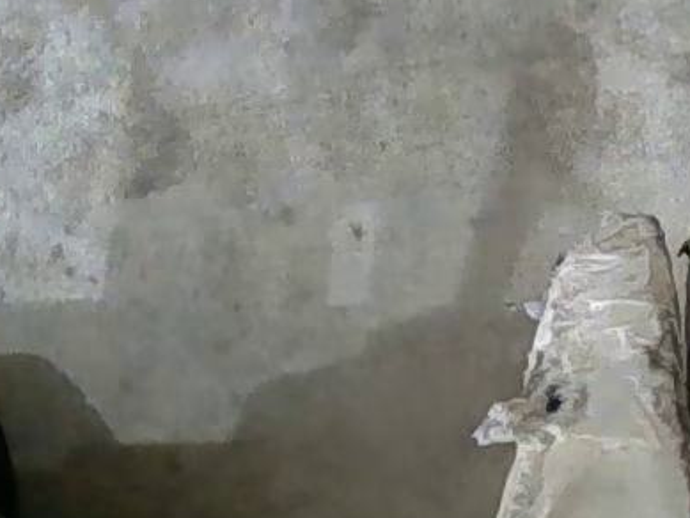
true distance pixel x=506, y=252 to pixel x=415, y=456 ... 0.104 meters
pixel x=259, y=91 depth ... 0.499 meters
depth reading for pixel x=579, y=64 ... 0.461 meters
